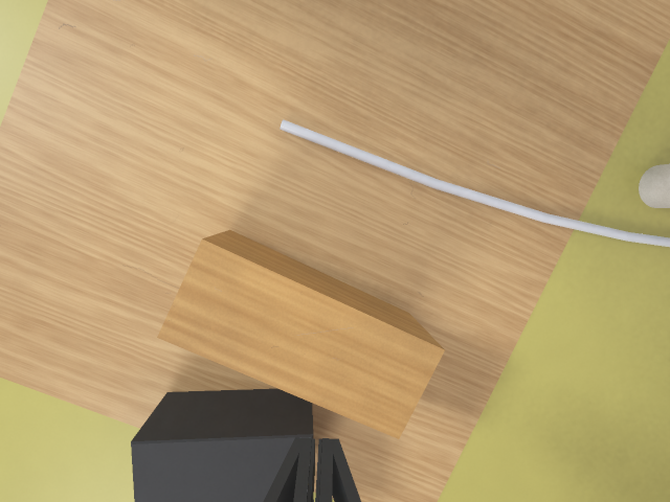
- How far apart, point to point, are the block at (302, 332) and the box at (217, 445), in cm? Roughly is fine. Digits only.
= 7
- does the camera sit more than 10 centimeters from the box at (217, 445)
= Yes
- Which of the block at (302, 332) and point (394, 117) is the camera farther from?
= point (394, 117)
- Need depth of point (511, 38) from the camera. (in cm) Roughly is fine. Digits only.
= 21
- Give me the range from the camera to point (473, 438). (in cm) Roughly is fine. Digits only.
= 24
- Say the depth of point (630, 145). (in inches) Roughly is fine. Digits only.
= 9
